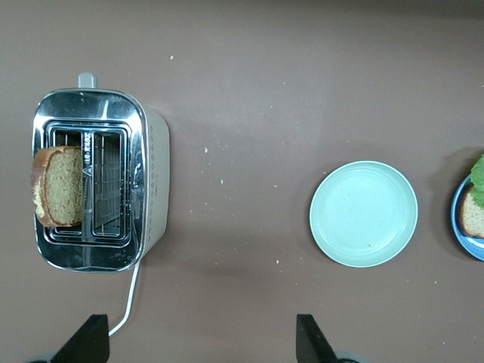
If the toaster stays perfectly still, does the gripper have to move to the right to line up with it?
Nope

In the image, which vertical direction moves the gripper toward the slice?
Up

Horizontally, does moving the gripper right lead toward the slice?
Nope

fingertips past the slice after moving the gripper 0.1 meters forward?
Nope

